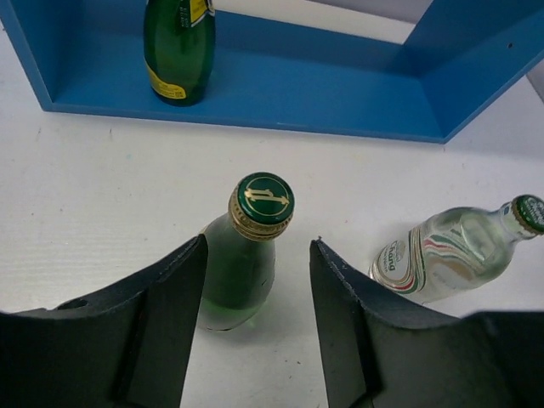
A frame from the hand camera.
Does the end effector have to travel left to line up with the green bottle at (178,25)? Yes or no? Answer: yes
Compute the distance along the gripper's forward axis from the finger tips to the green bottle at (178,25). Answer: Something like 21.9 cm.
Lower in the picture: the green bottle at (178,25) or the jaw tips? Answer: The jaw tips are lower in the picture.
